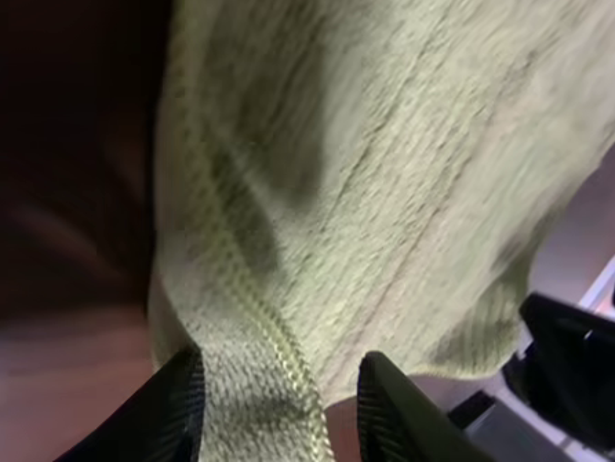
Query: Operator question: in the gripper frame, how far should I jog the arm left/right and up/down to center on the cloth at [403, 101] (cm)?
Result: right: 3.5, up: 4.7
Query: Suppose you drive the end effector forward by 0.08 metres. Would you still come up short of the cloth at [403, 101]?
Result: No
